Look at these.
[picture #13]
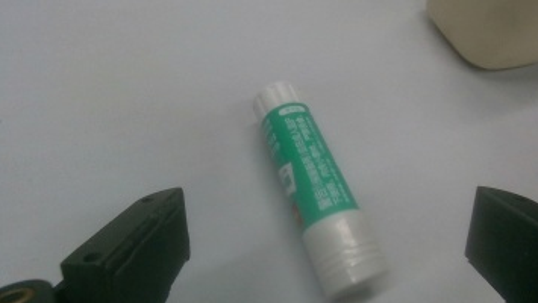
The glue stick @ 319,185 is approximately 2 centimeters in width.
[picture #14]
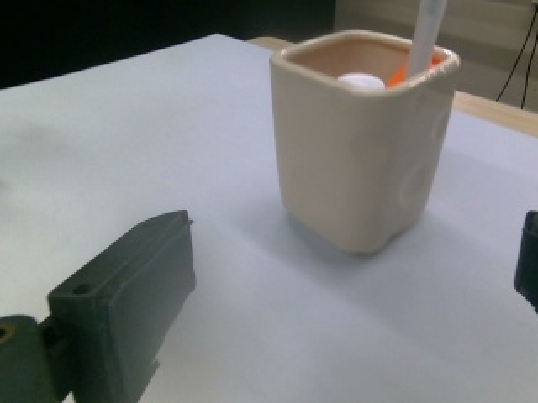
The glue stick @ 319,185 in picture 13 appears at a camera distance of 13 centimeters.
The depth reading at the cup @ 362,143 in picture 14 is 17 centimeters.
